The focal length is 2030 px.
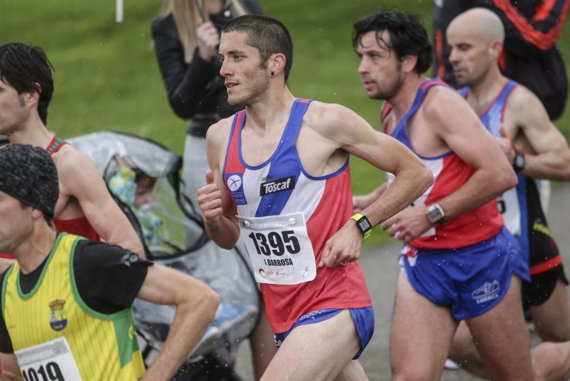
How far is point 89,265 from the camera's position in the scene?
300 inches

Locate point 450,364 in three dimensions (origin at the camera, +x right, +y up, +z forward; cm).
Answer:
(113, -119, 1394)

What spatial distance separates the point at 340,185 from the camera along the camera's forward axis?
9.30 meters

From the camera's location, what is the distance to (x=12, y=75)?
32.5 feet

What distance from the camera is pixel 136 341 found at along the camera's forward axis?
794 cm

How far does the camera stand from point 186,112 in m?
13.9

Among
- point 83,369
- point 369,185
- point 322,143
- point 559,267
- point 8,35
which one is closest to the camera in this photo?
point 83,369

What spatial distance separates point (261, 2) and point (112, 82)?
197 inches

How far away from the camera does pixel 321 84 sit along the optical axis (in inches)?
1389

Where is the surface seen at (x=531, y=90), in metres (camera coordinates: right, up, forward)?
(1.88, 0.76, 15.50)

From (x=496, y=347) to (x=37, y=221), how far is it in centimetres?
370

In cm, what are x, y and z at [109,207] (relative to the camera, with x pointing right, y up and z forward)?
(-82, -8, 949)

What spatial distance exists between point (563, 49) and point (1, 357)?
2676 centimetres

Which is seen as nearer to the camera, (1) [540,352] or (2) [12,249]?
(2) [12,249]

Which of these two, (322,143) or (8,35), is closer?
(322,143)

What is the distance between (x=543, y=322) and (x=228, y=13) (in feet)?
10.0

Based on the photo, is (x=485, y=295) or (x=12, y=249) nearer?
(x=12, y=249)

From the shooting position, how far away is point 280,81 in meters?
9.54

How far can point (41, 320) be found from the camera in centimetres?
773

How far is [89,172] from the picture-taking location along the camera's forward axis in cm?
950

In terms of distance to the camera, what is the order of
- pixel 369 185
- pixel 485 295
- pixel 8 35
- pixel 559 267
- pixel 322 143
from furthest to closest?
pixel 8 35 > pixel 369 185 > pixel 559 267 > pixel 485 295 > pixel 322 143

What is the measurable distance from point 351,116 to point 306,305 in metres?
0.88

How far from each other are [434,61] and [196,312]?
9614mm
